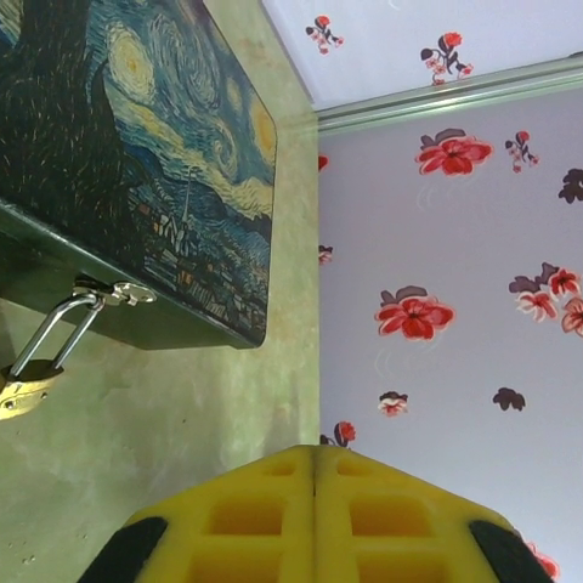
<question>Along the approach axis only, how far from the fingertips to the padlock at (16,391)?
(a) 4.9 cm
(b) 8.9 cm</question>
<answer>(b)</answer>
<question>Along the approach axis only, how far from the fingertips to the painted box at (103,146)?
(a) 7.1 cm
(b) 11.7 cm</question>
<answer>(b)</answer>
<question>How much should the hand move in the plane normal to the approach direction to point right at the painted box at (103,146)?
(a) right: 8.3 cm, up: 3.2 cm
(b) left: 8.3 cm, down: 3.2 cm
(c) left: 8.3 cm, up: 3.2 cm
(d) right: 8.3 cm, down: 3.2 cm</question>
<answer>(c)</answer>
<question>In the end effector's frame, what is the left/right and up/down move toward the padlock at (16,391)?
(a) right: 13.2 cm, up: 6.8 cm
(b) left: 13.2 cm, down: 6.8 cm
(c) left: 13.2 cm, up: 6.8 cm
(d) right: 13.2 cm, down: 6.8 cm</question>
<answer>(b)</answer>
